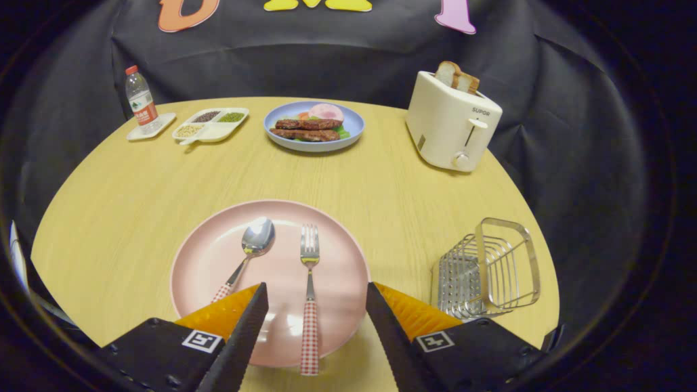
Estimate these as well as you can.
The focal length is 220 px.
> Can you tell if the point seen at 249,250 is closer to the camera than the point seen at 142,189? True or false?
true
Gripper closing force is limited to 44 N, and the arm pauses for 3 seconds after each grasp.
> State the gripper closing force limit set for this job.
The gripper closing force is limited to 44 N.
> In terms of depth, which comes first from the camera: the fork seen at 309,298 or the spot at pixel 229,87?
fork seen at 309,298
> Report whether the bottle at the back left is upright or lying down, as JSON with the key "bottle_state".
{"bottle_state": "upright"}
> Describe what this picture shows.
A two-fingered gripper reaches over a light wooden table set with a pink plate holding a spoon and fork, along with a wire basket, a toaster with bread, a plate of food, a divided tray and a bottle, in front of a dark cloth backdrop.
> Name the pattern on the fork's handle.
Red and white checks
